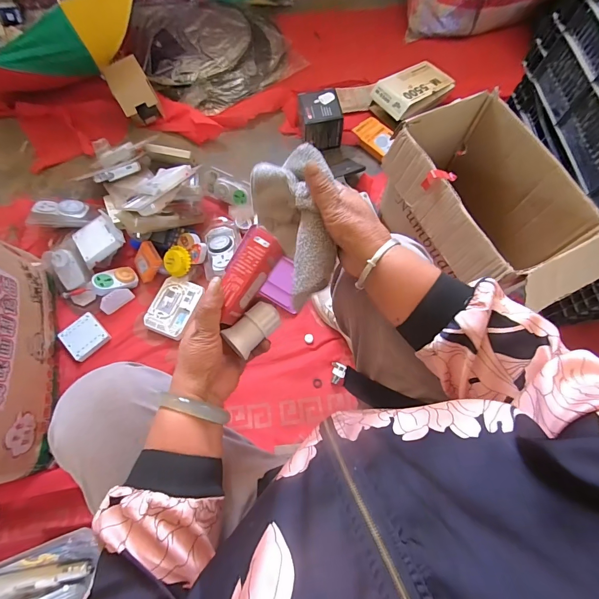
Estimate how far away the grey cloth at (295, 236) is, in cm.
38.5
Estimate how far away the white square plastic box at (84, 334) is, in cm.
82.2
